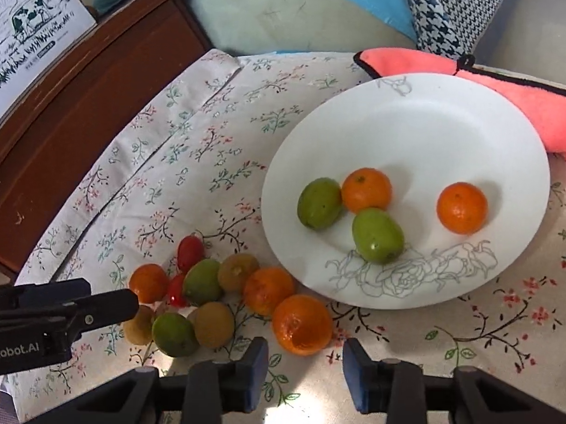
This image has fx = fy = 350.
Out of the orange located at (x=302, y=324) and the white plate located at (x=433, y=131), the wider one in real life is the white plate.
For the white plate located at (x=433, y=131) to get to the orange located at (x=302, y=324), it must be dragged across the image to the left.
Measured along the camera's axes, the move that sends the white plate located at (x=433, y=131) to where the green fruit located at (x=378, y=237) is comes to 5.5 centimetres to the left, 8.4 centimetres down and 4.4 centimetres back.
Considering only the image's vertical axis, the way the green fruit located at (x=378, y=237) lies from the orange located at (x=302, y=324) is up.
